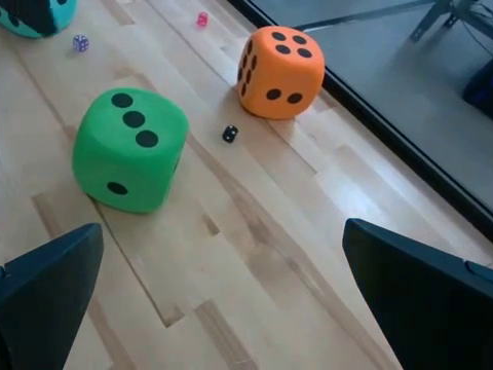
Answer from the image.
**Question:** Which way would a fan aimed from the bright green die @ (134, 126) at the orange die @ (281, 61) push the air, right or left as seen by the camera?
**Answer:** right

**Question:** Suppose the image is rotated so its right edge becomes the top edge. Would the bright green die @ (134, 126) be above or below the orange die @ (281, 61)?
**Answer:** below

**Question:** If this image were a map with north pointing up, which of the orange die @ (281, 61) or the bright green die @ (134, 126) would lie further north?
**Answer:** the orange die

